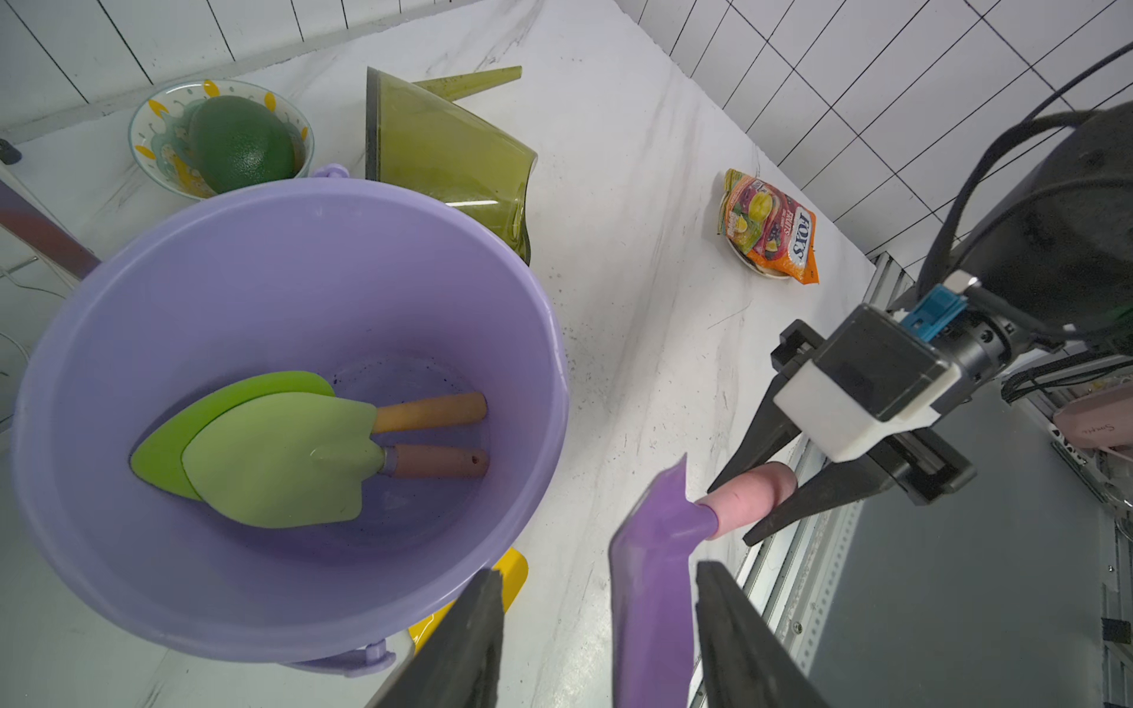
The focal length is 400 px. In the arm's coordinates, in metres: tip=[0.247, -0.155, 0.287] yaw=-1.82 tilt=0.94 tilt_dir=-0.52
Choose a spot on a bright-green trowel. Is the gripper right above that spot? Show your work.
Bright-green trowel: at (160, 455)
Where the gripper would land: (477, 556)
Offset right in the picture ≈ -0.160 m
Offset up in the picture ≈ 0.044 m
Picture right, in the arm's axes = (cos(yaw), sin(yaw)) = (cos(-1.82), sin(-1.82)) = (-0.247, -0.969)
Picture up, in the arm's axes = (-sin(yaw), cos(yaw)) = (0.969, -0.247)
Move = offset right · picture right + offset up · picture up = -0.160 · (-0.247, -0.969) + 0.044 · (0.969, -0.247) = (0.082, 0.144) m
Target = tip + move = (0.247, -0.155) + (0.082, 0.144) = (0.329, -0.011) m
Distance to move = √(0.082² + 0.144²) = 0.166 m
Lined up (within 0.02 m)? 0.166 ≥ 0.02, so no
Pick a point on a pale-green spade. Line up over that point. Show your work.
Pale-green spade: at (282, 459)
Where the gripper would land: (477, 556)
Offset right in the picture ≈ -0.122 m
Offset up in the picture ≈ 0.050 m
Picture right, in the arm's axes = (cos(yaw), sin(yaw)) = (cos(-1.82), sin(-1.82)) = (-0.247, -0.969)
Picture up, in the arm's axes = (-sin(yaw), cos(yaw)) = (0.969, -0.247)
Move = offset right · picture right + offset up · picture up = -0.122 · (-0.247, -0.969) + 0.050 · (0.969, -0.247) = (0.079, 0.106) m
Target = tip + move = (0.247, -0.155) + (0.079, 0.106) = (0.326, -0.049) m
Distance to move = √(0.079² + 0.106²) = 0.132 m
Lined up to begin with (within 0.02 m)? 0.132 ≥ 0.02, so no
